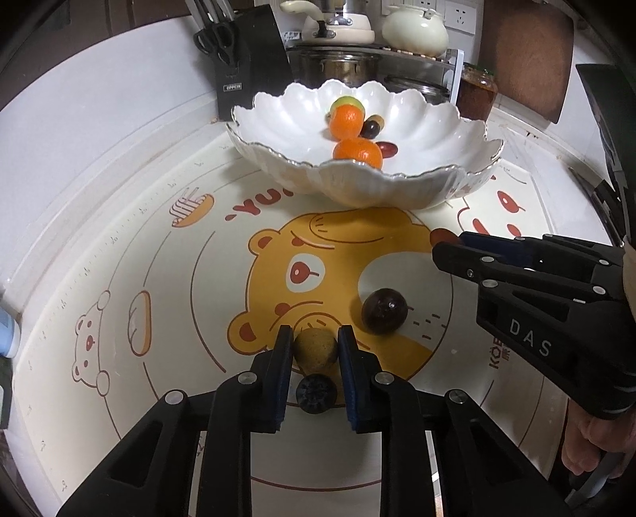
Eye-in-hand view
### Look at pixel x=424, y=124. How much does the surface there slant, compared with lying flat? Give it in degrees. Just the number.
50

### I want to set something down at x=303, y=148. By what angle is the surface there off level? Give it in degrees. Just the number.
8

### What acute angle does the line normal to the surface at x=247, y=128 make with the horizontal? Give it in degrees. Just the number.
32

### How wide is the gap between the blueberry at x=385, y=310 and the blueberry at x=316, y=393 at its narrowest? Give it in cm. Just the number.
3.5

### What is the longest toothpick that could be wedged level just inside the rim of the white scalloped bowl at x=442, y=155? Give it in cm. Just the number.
27.8

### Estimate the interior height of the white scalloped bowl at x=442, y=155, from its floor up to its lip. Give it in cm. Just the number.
6.3

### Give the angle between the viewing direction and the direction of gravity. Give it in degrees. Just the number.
38

